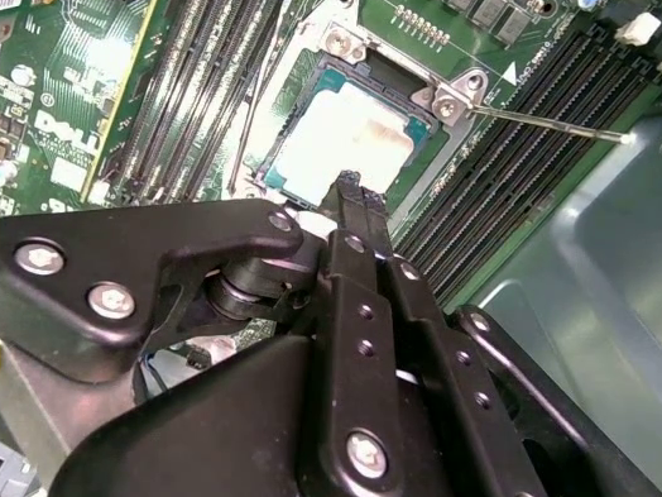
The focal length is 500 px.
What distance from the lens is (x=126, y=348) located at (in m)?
0.066

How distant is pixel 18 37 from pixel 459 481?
0.202m

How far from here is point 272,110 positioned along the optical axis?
0.625 feet

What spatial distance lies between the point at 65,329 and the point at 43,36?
0.160 m

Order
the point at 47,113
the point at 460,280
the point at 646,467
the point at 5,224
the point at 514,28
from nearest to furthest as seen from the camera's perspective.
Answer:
the point at 5,224
the point at 646,467
the point at 514,28
the point at 47,113
the point at 460,280

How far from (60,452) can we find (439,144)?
0.172 meters

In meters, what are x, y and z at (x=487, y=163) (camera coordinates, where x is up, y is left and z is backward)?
(0.034, -0.062, -0.203)

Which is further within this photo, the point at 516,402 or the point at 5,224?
the point at 516,402

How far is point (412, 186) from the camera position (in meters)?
0.208

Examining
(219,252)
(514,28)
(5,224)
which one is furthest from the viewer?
(514,28)

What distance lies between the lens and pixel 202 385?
0.224 ft

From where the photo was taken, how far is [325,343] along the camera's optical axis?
0.081 meters

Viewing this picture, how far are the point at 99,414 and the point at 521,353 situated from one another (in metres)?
0.089

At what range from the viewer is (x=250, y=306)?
0.109 metres

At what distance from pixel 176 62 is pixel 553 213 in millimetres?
163

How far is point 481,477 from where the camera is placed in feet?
0.227

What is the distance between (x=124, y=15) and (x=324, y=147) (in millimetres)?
85

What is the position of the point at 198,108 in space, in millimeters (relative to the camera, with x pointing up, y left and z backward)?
(53, 50, -189)

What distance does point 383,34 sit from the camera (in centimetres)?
17.7

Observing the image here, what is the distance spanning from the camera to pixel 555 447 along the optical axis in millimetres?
99

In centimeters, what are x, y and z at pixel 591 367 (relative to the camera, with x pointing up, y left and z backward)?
(-3.9, -8.6, -16.7)

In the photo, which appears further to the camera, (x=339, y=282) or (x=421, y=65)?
(x=421, y=65)

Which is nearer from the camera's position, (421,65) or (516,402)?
(516,402)
